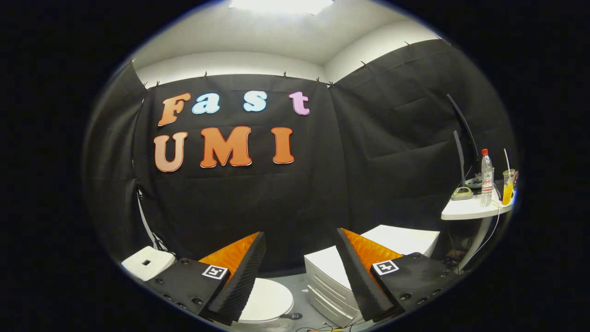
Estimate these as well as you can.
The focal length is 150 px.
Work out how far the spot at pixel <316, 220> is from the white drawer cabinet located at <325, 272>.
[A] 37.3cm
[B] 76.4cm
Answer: B
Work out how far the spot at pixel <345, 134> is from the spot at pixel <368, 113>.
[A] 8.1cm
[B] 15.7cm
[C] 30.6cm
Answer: C
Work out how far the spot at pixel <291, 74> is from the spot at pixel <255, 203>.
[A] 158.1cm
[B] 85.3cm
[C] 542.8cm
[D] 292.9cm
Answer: A
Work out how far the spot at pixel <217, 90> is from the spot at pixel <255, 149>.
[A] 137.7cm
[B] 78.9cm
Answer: B
